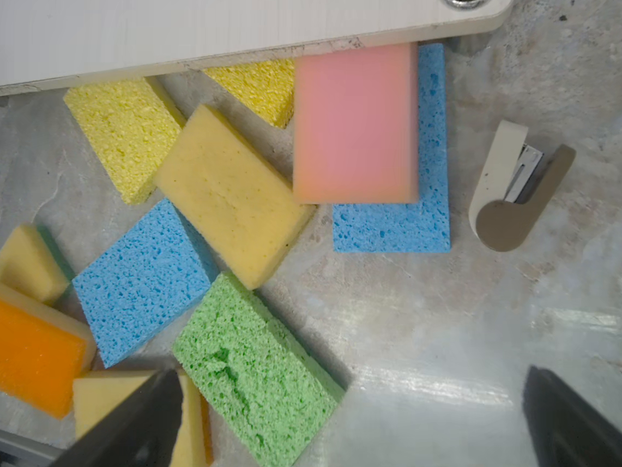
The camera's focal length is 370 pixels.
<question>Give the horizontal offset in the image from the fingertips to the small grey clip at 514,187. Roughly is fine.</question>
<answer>right: 9 centimetres</answer>
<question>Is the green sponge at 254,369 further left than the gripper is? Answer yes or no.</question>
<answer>yes</answer>
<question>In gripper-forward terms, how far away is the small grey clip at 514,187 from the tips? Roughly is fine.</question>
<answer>12 centimetres</answer>
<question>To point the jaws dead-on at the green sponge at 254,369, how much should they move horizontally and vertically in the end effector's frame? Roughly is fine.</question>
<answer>left: 7 centimetres, then down: 13 centimetres</answer>
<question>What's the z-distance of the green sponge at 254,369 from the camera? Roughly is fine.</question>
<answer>25 centimetres</answer>
